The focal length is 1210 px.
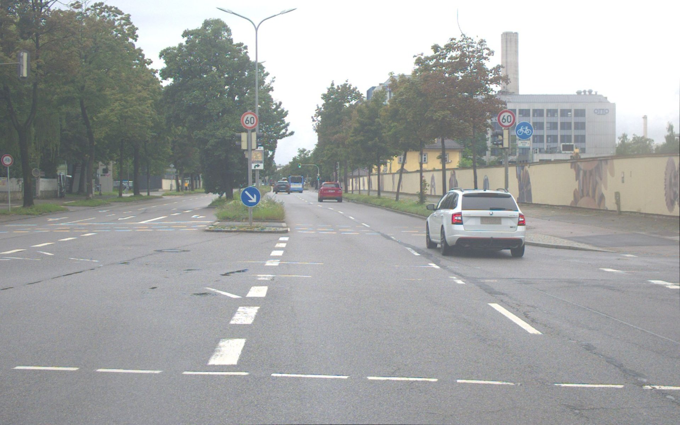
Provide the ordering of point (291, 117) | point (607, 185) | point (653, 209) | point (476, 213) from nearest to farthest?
point (476, 213) < point (653, 209) < point (607, 185) < point (291, 117)

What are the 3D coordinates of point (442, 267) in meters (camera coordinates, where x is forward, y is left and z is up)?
(22.19, -1.92, -1.08)

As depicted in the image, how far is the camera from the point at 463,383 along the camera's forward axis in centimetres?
934

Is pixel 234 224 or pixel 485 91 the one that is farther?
pixel 485 91

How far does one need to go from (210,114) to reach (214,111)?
2.40ft

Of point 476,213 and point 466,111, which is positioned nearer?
point 476,213

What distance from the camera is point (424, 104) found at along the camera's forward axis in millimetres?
53673

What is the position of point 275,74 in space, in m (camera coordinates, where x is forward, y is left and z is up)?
(74.55, 3.85, 8.14)

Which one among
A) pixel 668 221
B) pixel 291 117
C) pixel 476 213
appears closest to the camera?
pixel 476 213

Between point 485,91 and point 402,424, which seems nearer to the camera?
point 402,424

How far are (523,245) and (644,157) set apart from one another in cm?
2200

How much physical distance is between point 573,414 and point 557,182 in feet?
171

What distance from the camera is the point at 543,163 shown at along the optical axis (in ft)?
205

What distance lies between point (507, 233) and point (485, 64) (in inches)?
770

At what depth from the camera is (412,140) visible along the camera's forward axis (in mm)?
74152

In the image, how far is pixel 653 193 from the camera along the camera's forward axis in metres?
44.1

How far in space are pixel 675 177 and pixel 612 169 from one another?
7.82 meters

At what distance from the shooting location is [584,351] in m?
11.1

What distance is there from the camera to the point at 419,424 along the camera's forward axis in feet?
25.6

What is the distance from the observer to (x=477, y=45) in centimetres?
4471

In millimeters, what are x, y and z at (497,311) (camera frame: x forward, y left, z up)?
(14724, -1939, -1244)

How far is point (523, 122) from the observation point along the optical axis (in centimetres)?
3939

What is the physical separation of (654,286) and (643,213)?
92.1 ft
